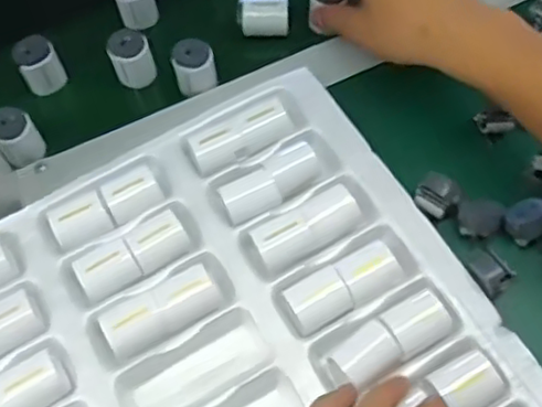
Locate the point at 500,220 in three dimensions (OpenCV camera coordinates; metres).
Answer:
(0.148, 0.010, 0.457)

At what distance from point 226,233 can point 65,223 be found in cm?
10.6

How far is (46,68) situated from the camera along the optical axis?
0.538 meters

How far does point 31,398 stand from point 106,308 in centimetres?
6.7

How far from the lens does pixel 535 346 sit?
18.44 inches

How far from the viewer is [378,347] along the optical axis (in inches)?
16.38

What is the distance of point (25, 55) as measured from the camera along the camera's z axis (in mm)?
530

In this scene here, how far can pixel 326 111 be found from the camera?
1.647 feet

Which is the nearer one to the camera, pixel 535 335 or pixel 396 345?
pixel 396 345

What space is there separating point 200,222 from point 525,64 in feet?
0.750

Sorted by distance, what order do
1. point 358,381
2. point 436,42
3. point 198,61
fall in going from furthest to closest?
point 198,61 > point 436,42 > point 358,381

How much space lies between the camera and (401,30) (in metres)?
0.464

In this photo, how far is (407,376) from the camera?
1.352 feet

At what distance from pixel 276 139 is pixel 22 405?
0.236 m

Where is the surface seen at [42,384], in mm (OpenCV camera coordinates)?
(-134, 106, 416)

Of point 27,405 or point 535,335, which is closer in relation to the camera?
point 27,405

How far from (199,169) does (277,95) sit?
0.079m

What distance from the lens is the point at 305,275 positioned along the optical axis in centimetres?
43.9

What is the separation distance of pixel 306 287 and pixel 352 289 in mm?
29

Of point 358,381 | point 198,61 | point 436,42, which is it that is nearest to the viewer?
point 358,381

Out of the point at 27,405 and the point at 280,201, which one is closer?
the point at 27,405

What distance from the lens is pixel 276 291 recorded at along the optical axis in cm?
43.8

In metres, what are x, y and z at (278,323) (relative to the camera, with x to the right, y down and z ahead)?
(0.005, 0.073, 0.434)
